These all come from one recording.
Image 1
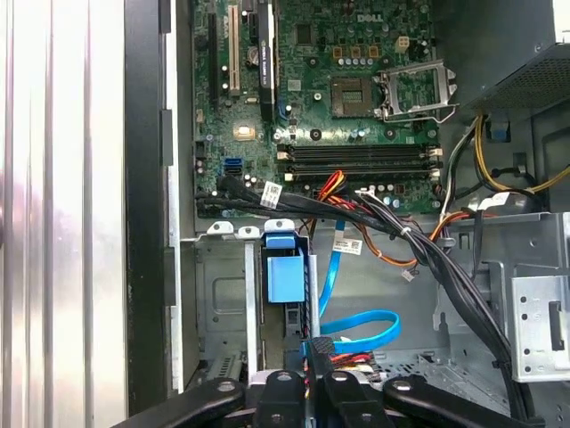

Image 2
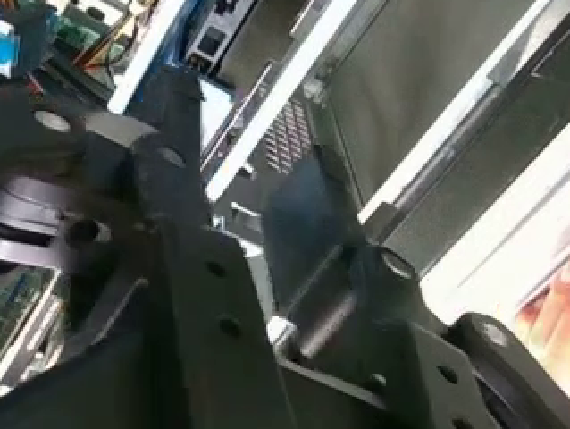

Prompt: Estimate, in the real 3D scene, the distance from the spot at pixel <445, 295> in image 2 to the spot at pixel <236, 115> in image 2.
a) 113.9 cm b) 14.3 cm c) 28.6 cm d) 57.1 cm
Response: c)

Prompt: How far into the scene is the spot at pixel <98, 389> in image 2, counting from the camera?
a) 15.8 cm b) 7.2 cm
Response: b)

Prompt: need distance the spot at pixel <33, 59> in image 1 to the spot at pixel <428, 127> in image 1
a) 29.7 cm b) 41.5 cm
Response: b)

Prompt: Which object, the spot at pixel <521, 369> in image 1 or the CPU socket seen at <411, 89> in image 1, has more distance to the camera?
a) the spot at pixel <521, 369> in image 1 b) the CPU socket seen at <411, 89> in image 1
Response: b)

